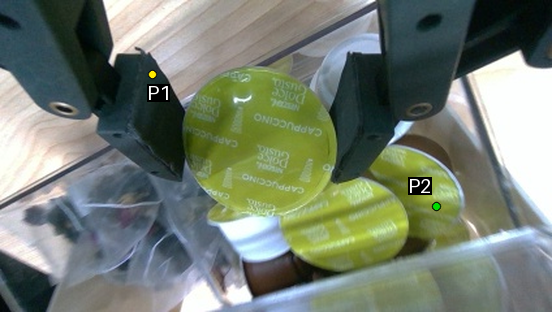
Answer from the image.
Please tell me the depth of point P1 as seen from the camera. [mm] 79 mm
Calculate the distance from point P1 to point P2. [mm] 124 mm
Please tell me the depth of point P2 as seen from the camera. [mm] 125 mm
